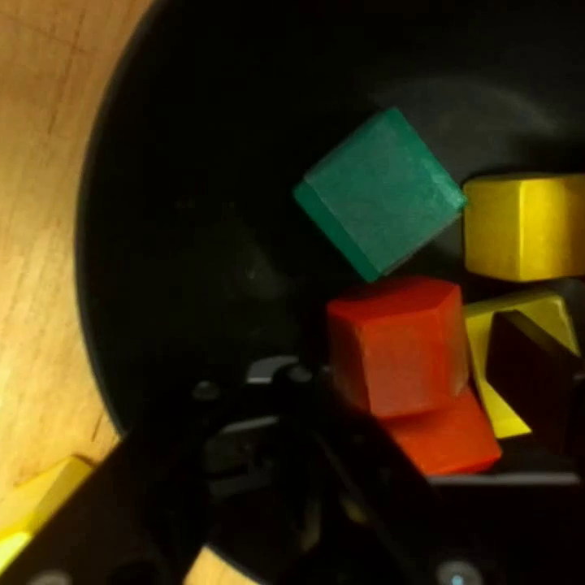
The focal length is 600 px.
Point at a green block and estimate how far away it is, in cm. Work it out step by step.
Location: (379, 193)
Opposite edges: (329, 238), (431, 153)
Span in the image = √((431 - 329)² + (238 - 153)²) = 133 px
Real span ≈ 3.3 cm
Distance = focal length · real span / span in the image = 600 · 3.3 / 133 = 14.9 cm
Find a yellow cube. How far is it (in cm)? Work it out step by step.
Location: (530, 210)
Opposite edges: (528, 175), (530, 280)
Span in the image = √((530 - 528)² + (280 - 175)²) = 105 px
Real span ≈ 2.7 cm
Distance = focal length · real span / span in the image = 600 · 2.7 / 105 = 15.4 cm
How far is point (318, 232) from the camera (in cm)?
17.1
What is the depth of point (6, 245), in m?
0.180
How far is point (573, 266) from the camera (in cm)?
15.6
